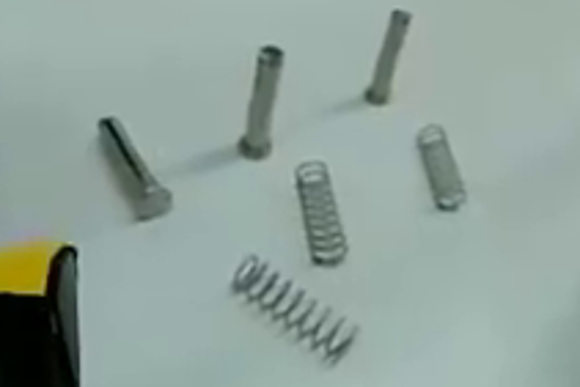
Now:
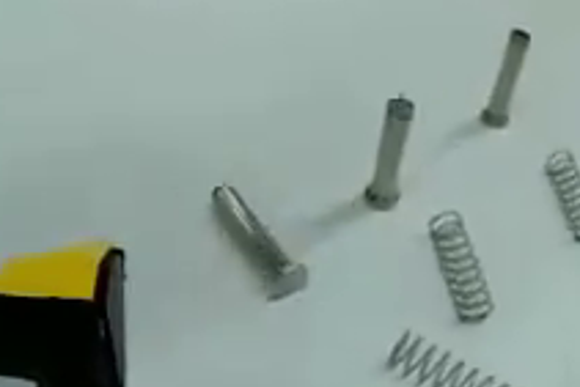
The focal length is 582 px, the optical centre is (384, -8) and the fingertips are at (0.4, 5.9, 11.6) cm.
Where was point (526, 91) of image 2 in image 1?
[407, 75]
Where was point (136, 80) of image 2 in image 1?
[50, 34]
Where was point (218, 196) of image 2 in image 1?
[103, 127]
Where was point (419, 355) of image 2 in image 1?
[264, 285]
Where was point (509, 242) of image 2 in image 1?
[374, 202]
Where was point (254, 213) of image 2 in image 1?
[132, 142]
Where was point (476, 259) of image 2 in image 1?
[336, 207]
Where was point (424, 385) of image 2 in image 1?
[266, 314]
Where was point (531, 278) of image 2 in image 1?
[391, 234]
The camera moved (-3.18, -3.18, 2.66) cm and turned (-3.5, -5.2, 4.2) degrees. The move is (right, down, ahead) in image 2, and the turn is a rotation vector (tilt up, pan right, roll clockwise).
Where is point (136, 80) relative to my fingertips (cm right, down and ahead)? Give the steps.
In image 1: (50, 34)
Lens distortion: large, but it mostly cancels out here
Without the rotation = (50, 34) rotated by (3.5, 5.2, -4.2) degrees = (120, 19)
Shift in y = 19 - 80 = -61 px
Pixels from centre = 19 - (-8) = 27 px
Depth = (focal length · move down - pixels from centre · move ahead) / shift = (582 · (-3.18) - 27 · 2.66) / (-61) = (-1850.76 - 71.82) / (-61) = -1922.58 / (-61) = 31.5 cm
Right of the camera ≈ -14.5 cm
Down from the camera ≈ 5.2 cm
Offset = (right, down, depth) - fingertips = (-14.5, 5.2, 31.5) - (0.4, 5.9, 11.6) = (-14.9, -0.7, 19.9) cm
Would the fingertips close on that exact spot? no
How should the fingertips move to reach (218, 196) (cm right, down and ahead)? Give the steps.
In image 1: (103, 127)
Lens distortion: large, but it mostly cancels out here
Without the rotation = (103, 127) rotated by (3.5, 5.2, -4.2) degrees = (177, 103)
Shift in y = 103 - 196 = -93 px
Pixels from centre = 103 - (-8) = 111 px
Depth = (focal length · move down - pixels from centre · move ahead) / shift = (582 · (-3.18) - 111 · 2.66) / (-93) = (-1850.76 - 295.26) / (-93) = -2146.02 / (-93) = 23.1 cm
Right of the camera ≈ -7.1 cm
Down from the camera ≈ 8.7 cm
Offset = (right, down, depth) - fingertips = (-7.1, 8.7, 23.1) - (0.4, 5.9, 11.6) = (-7.5, 2.8, 11.5) cm
Would the fingertips close on that exact spot? no
